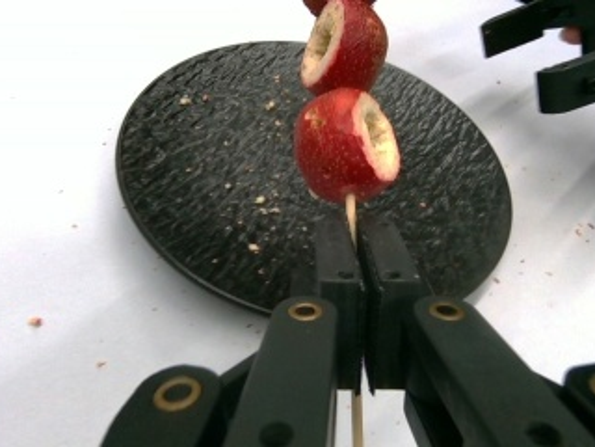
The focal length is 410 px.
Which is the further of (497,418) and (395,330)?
(395,330)

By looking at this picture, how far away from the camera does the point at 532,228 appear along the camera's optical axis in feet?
0.772

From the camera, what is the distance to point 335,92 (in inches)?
3.75

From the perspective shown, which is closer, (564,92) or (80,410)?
(80,410)

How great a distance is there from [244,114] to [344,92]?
0.517 feet

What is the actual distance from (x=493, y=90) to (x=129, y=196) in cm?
29.5

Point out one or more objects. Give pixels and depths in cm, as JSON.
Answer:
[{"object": "fruit skewer", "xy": [346, 140], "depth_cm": 9.0}, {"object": "black plate", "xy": [194, 187], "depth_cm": 19.9}]

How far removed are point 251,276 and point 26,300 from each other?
9.2cm

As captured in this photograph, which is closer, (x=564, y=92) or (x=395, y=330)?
(x=395, y=330)

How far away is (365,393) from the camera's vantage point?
16.3cm

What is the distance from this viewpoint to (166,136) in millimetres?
212

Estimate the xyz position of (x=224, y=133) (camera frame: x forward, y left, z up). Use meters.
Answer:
(0.230, 0.041, 0.051)

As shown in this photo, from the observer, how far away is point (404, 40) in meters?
0.358

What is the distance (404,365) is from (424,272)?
0.112m

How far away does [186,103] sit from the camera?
23.1 cm

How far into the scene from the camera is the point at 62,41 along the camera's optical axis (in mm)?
277

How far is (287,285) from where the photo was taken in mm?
168

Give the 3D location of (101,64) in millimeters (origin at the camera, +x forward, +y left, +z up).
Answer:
(269, 129, 105)
